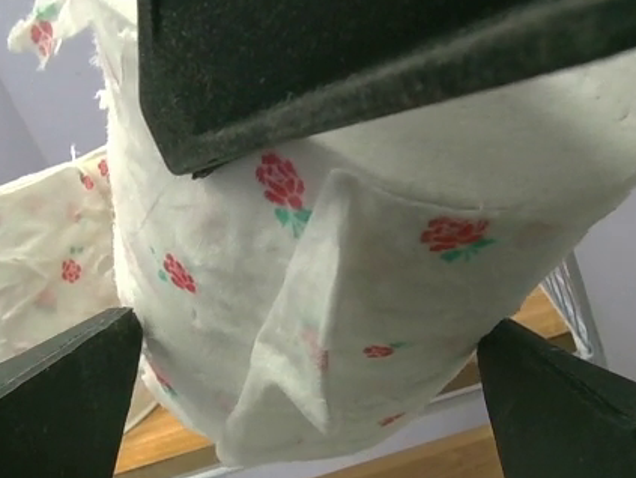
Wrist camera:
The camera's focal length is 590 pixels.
(1) Work out how far the spot at (x=387, y=286) is from the camera's viewpoint.
Solution: 87 millimeters
(2) Compute the depth of the spot at (x=599, y=36) in camera coordinates.
Solution: 38 millimeters
(3) Give me the range from the camera to the spot at (x=536, y=248).
Solution: 83 millimeters
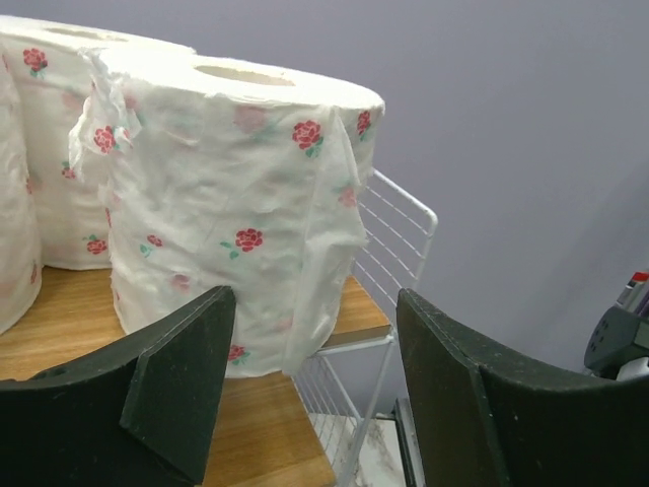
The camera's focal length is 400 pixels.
(4) Work out how far the spot at (x=18, y=292) is from the camera's viewpoint.
Solution: 173 millimeters
(5) Compute the depth of the spot at (x=262, y=321) in camera coordinates.
Solution: 153 millimeters
(6) Give me the range from the camera to the spot at (x=497, y=29).
Solution: 408 millimeters
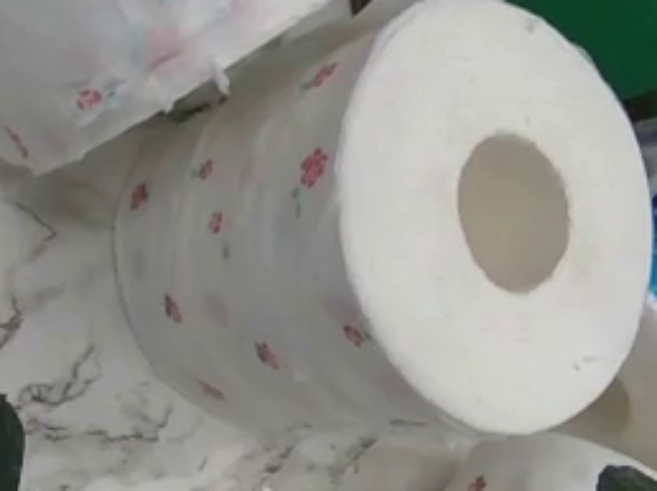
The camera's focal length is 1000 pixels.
(7) Work out how far the spot at (x=3, y=97) is from the camera's viewpoint.
Solution: 243 millimeters
(8) Compute the depth of the spot at (x=444, y=293) in camera coordinates.
Solution: 232 millimeters
(9) Give me the range from the camera to the spot at (x=446, y=474).
Solution: 375 millimeters
